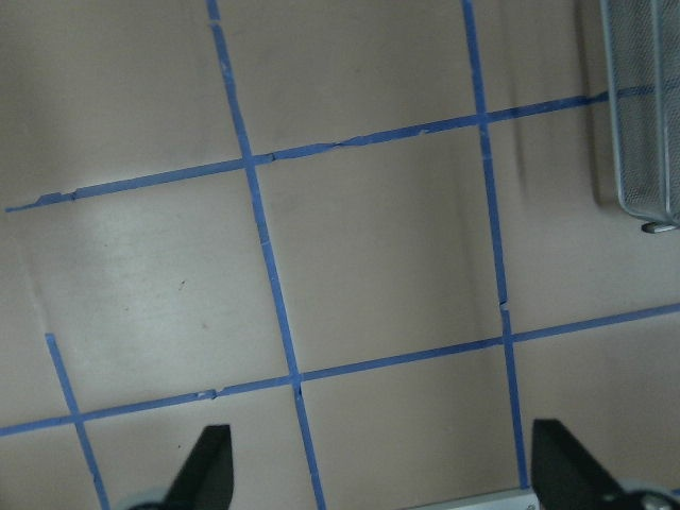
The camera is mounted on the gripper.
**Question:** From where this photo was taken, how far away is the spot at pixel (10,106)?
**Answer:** 47.4 cm

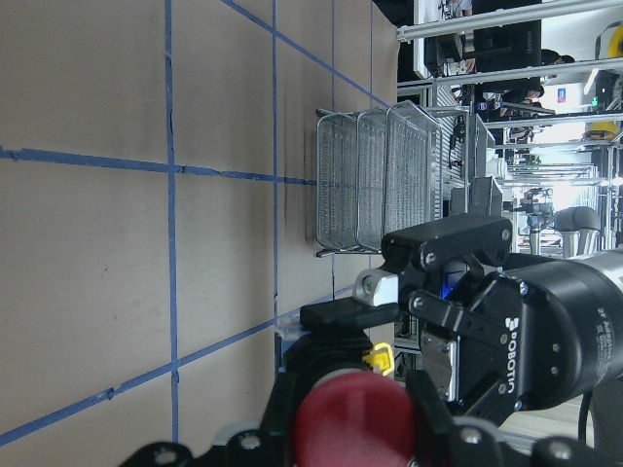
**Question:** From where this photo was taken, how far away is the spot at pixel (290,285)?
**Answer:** 80.9 cm

